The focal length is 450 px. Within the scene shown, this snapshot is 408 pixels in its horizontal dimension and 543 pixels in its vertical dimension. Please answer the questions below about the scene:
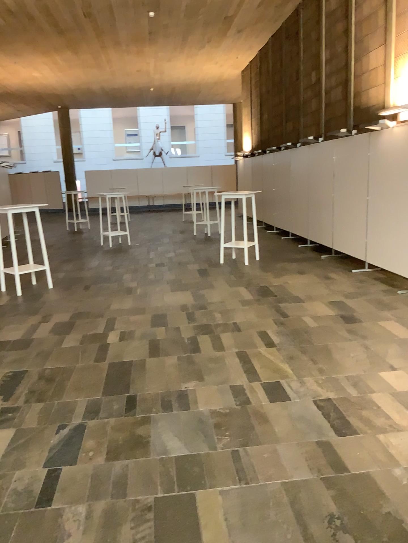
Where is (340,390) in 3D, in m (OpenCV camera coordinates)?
(0.93, 0.84, 3.06)

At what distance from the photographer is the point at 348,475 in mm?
2211

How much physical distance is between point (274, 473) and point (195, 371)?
4.26 feet

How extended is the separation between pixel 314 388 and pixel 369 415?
454 millimetres

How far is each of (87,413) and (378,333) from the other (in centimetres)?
260

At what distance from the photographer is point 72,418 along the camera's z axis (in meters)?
2.86

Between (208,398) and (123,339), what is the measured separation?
1402 millimetres

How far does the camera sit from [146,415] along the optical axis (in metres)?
2.85

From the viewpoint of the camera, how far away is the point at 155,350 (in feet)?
12.8

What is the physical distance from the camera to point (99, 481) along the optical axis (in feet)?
7.36

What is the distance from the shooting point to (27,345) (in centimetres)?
412

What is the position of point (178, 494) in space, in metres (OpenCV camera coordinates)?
(-0.12, 1.08, 2.12)

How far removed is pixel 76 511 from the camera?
2055 mm

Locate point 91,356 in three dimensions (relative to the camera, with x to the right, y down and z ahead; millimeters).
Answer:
(-943, 768, 3820)

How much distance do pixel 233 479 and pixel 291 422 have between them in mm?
626

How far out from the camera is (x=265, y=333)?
4199 millimetres

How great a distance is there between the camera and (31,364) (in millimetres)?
3711
